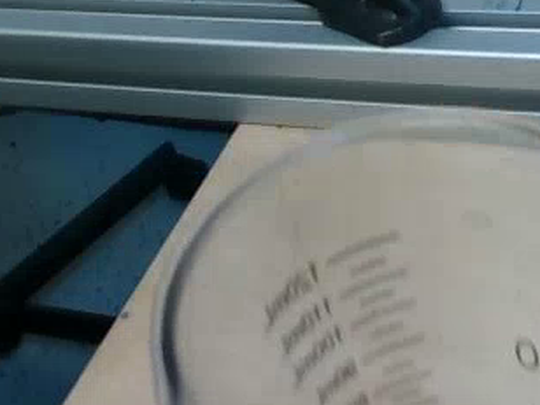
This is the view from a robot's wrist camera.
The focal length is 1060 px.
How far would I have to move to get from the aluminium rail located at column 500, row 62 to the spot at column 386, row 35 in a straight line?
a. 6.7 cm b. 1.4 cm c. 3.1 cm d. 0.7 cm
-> c. 3.1 cm
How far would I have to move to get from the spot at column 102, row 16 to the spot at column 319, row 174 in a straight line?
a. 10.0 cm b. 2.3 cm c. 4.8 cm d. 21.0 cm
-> d. 21.0 cm
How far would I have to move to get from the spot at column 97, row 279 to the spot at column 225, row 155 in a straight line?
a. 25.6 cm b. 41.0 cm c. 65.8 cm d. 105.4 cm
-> d. 105.4 cm
